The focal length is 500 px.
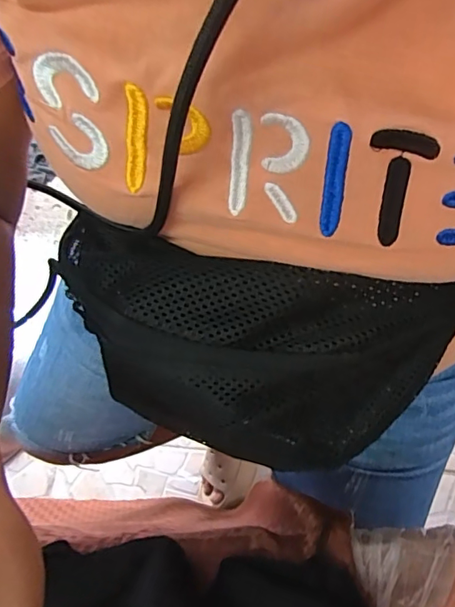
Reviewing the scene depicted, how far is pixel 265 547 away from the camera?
11.54 inches

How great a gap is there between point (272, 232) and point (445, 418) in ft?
1.056

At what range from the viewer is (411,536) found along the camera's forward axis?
0.288 m

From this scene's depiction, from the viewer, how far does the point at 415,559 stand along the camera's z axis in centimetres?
27.8

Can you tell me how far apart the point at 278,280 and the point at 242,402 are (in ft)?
0.210

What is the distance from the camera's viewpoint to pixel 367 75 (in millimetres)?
167

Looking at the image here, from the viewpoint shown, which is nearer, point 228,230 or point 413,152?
point 413,152

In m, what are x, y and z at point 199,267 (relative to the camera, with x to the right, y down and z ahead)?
(-0.012, -0.017, 0.255)

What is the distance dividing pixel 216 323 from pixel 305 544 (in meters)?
0.154

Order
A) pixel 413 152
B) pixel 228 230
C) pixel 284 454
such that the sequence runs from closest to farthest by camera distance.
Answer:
1. pixel 413 152
2. pixel 228 230
3. pixel 284 454

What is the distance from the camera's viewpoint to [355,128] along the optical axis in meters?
0.175

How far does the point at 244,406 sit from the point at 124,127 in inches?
5.41

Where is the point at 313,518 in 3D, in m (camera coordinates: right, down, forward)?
(0.058, 0.142, 0.311)

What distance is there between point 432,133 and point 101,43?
4.72 inches

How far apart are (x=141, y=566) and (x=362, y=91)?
274mm

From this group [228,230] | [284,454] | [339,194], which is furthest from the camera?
[284,454]

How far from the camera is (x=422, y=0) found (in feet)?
0.502

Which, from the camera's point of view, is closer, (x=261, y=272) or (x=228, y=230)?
(x=228, y=230)

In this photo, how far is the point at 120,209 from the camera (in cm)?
23.9

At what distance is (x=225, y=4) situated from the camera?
0.478ft

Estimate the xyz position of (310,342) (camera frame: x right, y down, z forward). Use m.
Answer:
(0.044, 0.021, 0.248)

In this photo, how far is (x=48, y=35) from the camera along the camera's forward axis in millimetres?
189
